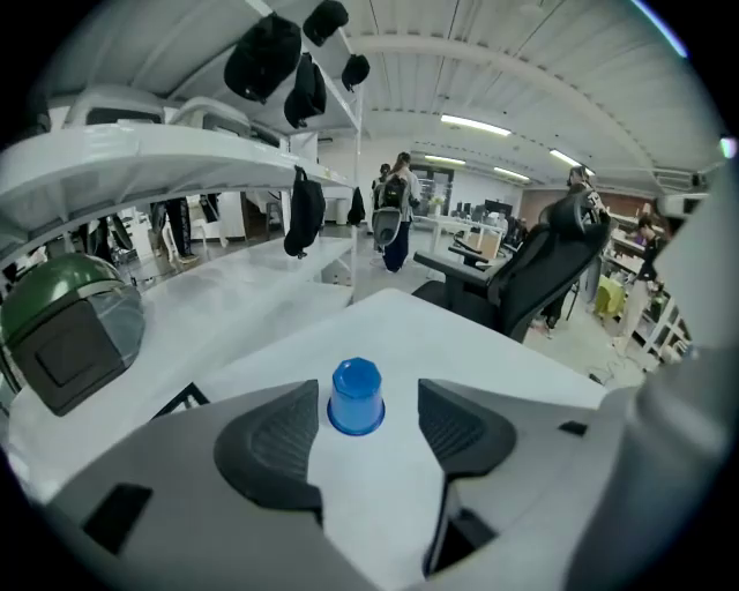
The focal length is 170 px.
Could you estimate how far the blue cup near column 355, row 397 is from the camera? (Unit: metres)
0.149 metres
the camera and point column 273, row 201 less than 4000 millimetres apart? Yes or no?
yes
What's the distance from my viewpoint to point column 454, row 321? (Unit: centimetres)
37.1 centimetres
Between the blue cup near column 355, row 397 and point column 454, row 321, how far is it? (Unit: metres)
0.307 metres
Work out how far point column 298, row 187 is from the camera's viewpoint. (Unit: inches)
18.1 inches
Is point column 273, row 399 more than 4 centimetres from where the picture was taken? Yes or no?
yes
